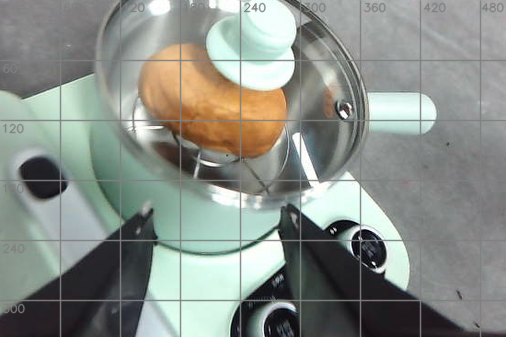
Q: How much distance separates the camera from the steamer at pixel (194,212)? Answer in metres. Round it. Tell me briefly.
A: Looks like 0.21 metres.
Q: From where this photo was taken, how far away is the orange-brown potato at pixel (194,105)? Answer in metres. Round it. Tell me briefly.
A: Looks like 0.23 metres.
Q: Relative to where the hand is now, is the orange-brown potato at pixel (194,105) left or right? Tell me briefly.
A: Left, judging by the image.
